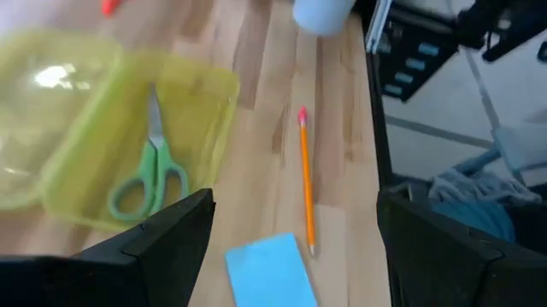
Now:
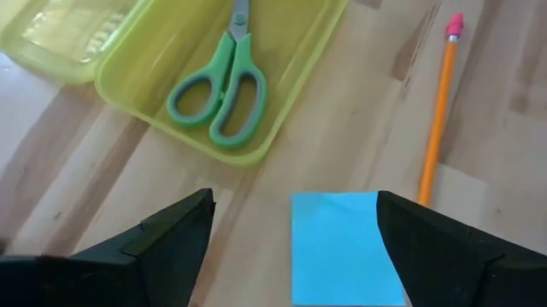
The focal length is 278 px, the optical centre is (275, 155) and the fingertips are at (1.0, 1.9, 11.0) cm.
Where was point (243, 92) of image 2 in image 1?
[169, 185]
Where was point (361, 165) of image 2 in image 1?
[266, 218]
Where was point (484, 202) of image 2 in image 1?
[346, 225]
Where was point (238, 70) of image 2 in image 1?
[162, 168]
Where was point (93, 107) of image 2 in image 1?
[29, 227]
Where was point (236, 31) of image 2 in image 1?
[155, 139]
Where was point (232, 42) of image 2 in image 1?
[154, 148]
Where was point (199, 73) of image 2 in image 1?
[132, 177]
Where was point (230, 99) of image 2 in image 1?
[162, 192]
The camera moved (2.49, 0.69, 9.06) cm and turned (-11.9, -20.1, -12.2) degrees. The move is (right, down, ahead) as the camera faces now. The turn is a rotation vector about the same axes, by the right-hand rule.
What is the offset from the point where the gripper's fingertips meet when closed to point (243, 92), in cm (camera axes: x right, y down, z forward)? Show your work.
Match in image 1: (169, 185)
Lens distortion: small
Corrected for the turn = (169, 185) rotated by (11.9, 20.1, 12.2) degrees = (273, 115)
Parallax in x = 273 - 243 = 30 px
Pixels from centre = 273 - 275 = -2 px
Depth = (focal length * move right - pixels from centre * move ahead) / parallax = (278 * 2.49 - (-2) * 9.06) / 30 = (692.22 - (-18.12)) / 30 = 710.34 / 30 = 23.7 cm
Right of the camera = (x - centre x) * depth / focal length = (243 - 275) * 23.7 / 278 = -2.7 cm
Down from the camera = (y - centre y) * depth / focal length = (92 - 155) * 23.7 / 278 = -5.4 cm
Offset = (right, down, depth) - fingertips = (-2.7, -5.4, 23.7) - (1.0, 1.9, 11.0) = (-3.7, -7.3, 12.7) cm
Between the fingers? no
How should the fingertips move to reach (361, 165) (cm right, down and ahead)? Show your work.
Match in image 1: (266, 218)
Lens distortion: small
Corrected for the turn = (266, 218) rotated by (11.9, 20.1, 12.2) degrees = (358, 168)
Parallax in x = 358 - 361 = -3 px, too small to triangulate
Estimated depth ≈ 22.2 cm
Right of the camera = (x - centre x) * depth / focal length = (361 - 275) * 22.2 / 278 = 6.9 cm
Down from the camera = (y - centre y) * depth / focal length = (165 - 155) * 22.2 / 278 = 0.8 cm
Offset = (right, down, depth) - fingertips = (6.9, 0.8, 22.2) - (1.0, 1.9, 11.0) = (5.9, -1.1, 11.2) cm
Between the fingers? no
